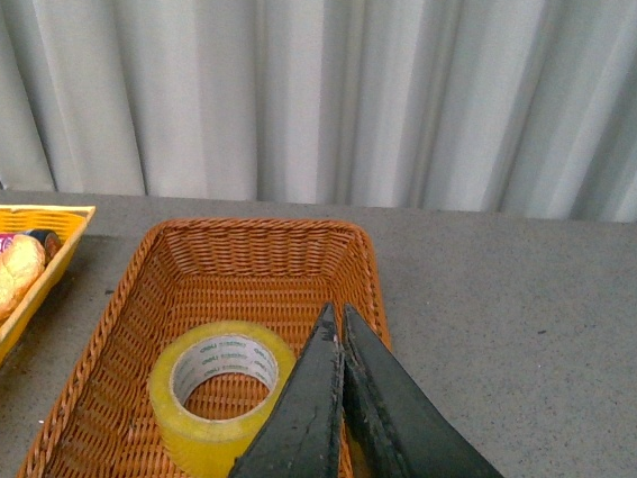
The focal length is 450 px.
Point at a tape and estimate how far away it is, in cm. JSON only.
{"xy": [205, 447], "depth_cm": 28.6}
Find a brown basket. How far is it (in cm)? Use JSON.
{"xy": [270, 272], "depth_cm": 50.5}
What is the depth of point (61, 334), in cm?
44.5
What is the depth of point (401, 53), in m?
0.57
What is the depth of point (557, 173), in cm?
62.6
